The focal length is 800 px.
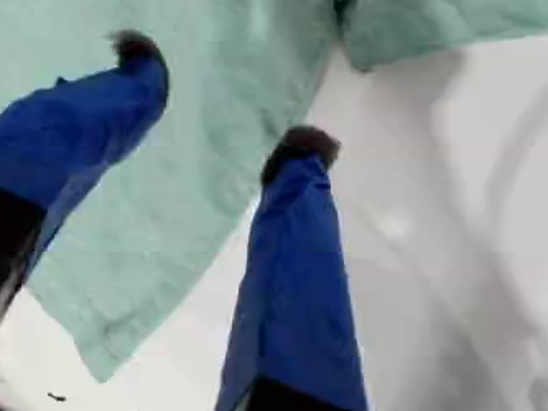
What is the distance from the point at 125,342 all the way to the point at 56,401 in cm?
5.9

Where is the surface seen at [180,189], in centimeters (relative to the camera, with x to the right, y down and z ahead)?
(-4.1, -0.7, 35.3)

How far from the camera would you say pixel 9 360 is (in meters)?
0.417

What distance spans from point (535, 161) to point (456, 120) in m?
0.031

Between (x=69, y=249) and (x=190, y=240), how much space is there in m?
0.066

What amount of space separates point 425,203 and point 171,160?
112mm

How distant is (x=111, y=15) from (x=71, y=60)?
3.1 cm

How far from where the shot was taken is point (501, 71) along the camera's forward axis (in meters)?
0.280

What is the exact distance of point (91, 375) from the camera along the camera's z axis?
0.398 metres

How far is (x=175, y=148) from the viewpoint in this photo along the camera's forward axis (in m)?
0.348

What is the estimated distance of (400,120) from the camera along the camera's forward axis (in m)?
0.305

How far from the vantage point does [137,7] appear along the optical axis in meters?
0.321

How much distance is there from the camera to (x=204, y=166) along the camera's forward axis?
1.132 ft

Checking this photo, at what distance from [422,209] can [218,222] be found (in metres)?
0.090

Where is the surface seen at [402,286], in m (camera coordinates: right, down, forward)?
(0.051, 0.033, 0.324)

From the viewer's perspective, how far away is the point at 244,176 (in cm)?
33.5

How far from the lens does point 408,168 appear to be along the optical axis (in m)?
0.310

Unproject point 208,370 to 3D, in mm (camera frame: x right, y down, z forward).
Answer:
(-30, 76, 370)
